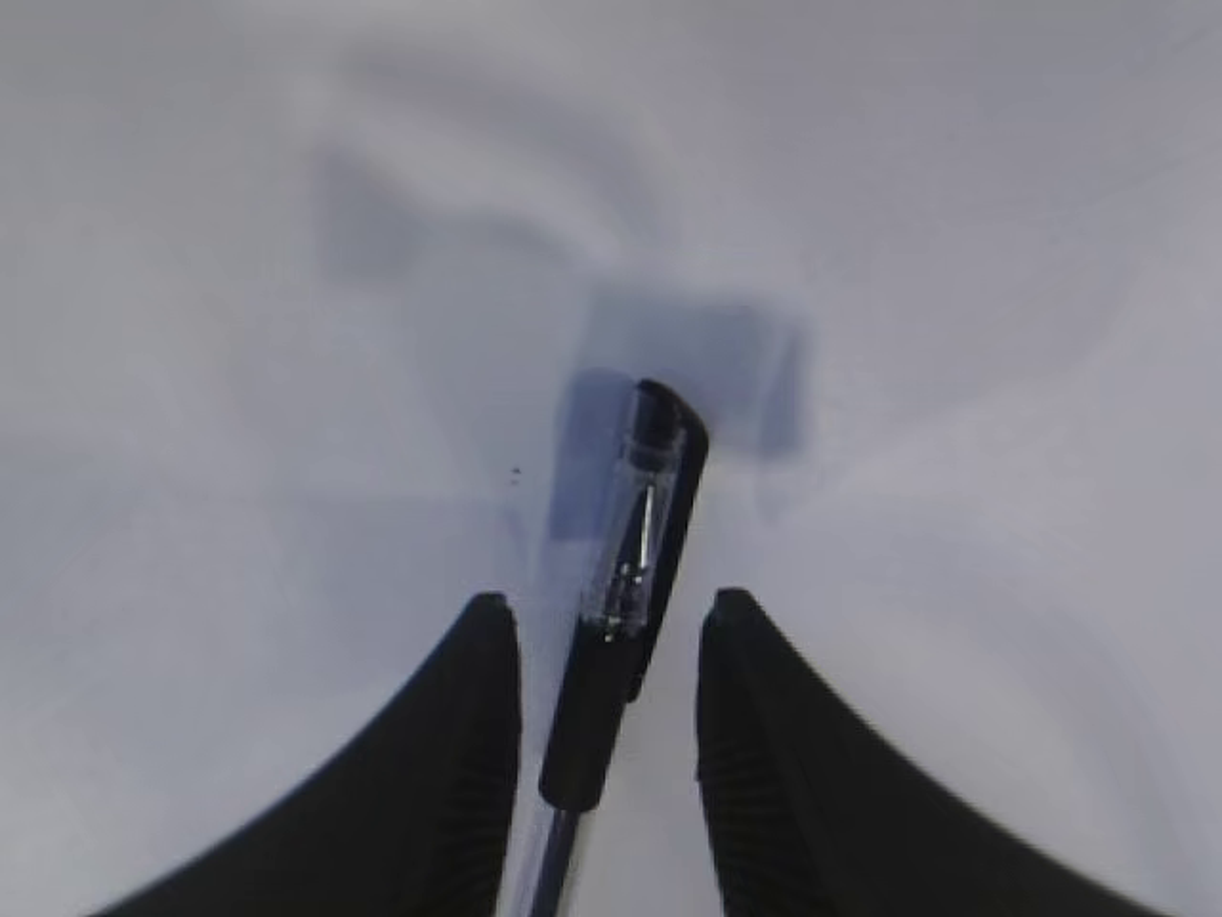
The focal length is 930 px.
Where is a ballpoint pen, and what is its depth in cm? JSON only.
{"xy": [655, 476], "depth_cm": 13.1}
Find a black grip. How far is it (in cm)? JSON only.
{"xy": [600, 673], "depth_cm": 13.9}
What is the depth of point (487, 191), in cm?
12.6
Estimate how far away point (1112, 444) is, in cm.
14.8
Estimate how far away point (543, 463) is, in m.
0.138
